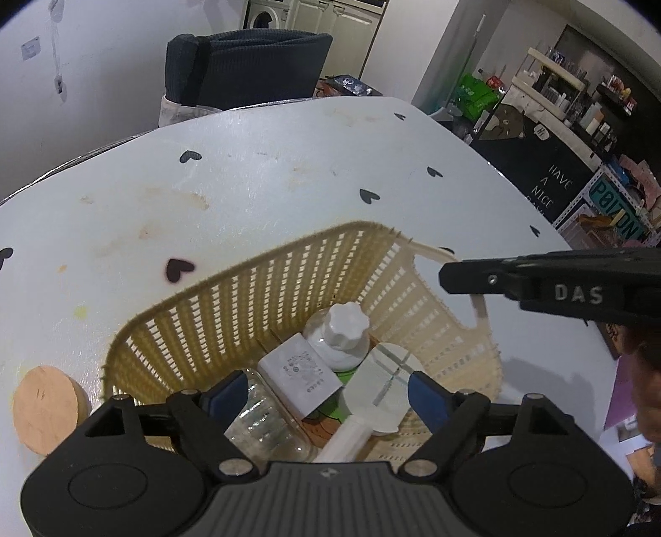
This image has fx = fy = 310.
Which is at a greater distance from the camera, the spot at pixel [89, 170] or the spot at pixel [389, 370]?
The more distant is the spot at pixel [89, 170].
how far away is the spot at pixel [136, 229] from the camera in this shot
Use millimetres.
Somewhere near 258 mm.
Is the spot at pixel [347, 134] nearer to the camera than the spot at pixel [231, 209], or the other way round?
Looks like the spot at pixel [231, 209].
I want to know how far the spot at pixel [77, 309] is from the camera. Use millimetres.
Somewhere near 196 mm.
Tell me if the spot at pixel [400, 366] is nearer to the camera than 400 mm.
Yes
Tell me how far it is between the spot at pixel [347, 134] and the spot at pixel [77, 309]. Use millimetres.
424 mm
